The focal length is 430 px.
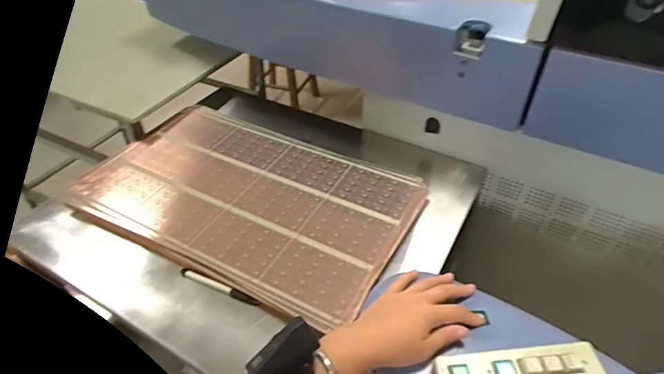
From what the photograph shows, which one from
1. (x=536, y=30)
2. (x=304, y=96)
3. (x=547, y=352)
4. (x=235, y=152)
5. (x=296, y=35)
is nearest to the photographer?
(x=547, y=352)

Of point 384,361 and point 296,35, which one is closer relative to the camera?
point 384,361

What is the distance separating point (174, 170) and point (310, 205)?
0.292 meters

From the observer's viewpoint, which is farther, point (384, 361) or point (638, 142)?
point (638, 142)

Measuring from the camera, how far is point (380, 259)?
66.7cm

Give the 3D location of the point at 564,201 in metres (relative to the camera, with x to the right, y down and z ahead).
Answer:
(0.461, 0.029, 0.844)

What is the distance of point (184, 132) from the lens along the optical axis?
94.2 centimetres

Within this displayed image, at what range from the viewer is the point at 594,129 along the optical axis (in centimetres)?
69.1

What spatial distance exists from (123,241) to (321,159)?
0.393 metres

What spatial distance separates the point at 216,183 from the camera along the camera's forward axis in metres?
0.807

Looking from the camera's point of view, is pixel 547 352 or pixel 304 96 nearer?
pixel 547 352

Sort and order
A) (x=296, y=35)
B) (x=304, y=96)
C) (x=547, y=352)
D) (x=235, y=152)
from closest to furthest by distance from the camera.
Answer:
(x=547, y=352), (x=235, y=152), (x=296, y=35), (x=304, y=96)

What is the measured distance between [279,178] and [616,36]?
3.740 ft

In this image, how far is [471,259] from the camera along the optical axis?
1.026 m

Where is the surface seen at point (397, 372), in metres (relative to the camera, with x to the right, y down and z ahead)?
(0.070, 0.198, 0.454)

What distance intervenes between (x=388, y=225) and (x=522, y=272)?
44.7 centimetres

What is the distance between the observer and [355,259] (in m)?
0.673

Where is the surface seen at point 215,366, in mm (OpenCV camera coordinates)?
(-160, 245, 580)

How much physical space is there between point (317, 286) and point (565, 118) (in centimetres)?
48.5

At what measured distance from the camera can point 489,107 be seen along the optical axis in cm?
74.4

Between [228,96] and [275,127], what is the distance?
148 millimetres

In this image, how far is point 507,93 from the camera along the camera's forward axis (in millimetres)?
706

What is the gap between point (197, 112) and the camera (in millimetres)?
985
